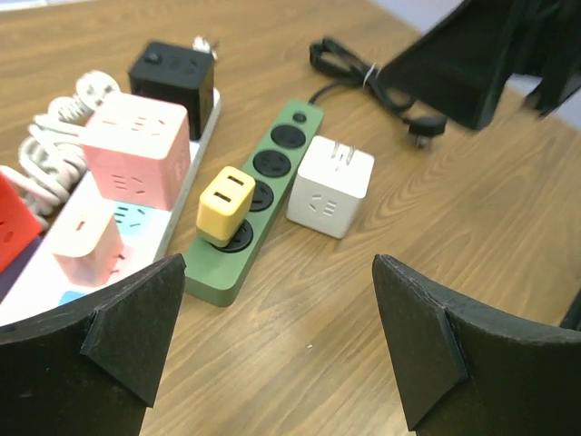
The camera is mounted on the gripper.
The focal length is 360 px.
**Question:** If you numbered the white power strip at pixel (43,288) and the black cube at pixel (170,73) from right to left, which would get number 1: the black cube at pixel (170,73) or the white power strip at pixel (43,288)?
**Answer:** The black cube

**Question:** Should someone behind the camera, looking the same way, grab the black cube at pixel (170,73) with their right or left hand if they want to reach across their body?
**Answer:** Right

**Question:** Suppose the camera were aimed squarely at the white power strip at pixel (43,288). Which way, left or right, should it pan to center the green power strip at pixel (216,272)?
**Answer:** Right

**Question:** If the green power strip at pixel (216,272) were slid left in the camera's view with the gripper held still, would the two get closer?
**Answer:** No

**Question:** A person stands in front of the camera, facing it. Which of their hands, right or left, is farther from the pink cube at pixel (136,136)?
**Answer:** Left

